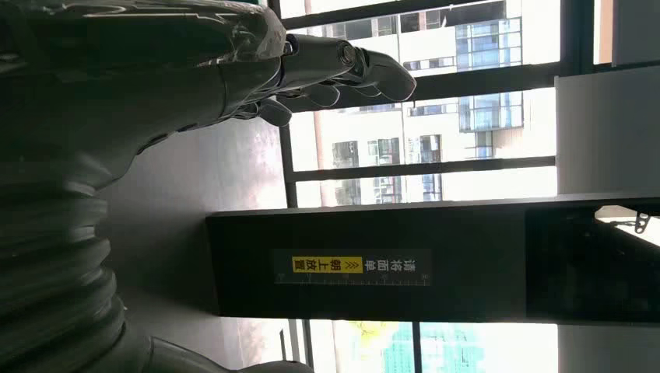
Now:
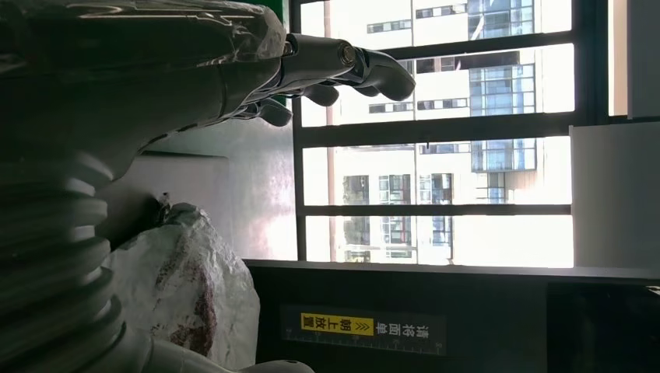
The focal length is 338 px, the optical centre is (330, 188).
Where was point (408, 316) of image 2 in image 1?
[395, 252]
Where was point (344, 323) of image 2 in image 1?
[334, 263]
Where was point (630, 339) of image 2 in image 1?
[601, 256]
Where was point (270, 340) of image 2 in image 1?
[263, 286]
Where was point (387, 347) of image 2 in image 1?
[376, 283]
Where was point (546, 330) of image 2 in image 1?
[526, 254]
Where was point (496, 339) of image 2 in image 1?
[480, 266]
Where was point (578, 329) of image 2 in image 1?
[555, 251]
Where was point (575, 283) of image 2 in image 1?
[551, 208]
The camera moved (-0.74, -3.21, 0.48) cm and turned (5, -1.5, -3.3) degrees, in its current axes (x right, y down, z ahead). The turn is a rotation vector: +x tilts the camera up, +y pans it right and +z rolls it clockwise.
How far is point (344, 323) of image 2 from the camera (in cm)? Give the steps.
In image 1: (334, 263)
Lens distortion: small
Without the rotation = (334, 263) rotated by (-5, 1.5, 3.3) degrees = (338, 295)
Parallax in y = 295 - 323 = -28 px
Pixels from centre = 295 - 188 = 107 px
Depth = (focal length · move down - pixels from centre · move ahead) / parallax = (338 · (-3.21) - 107 · 0.48) / (-28) = (-1084.98 - 51.36) / (-28) = -1136.34 / (-28) = 40.6 cm
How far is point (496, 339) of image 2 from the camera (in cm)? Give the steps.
In image 1: (480, 266)
Lens distortion: small
Without the rotation = (480, 266) rotated by (-5, 1.5, 3.3) degrees = (489, 308)
Parallax in y = 308 - 339 = -31 px
Pixels from centre = 308 - 188 = 120 px
Depth = (focal length · move down - pixels from centre · move ahead) / parallax = (338 · (-3.21) - 120 · 0.48) / (-31) = (-1084.98 - 57.6) / (-31) = -1142.58 / (-31) = 36.9 cm
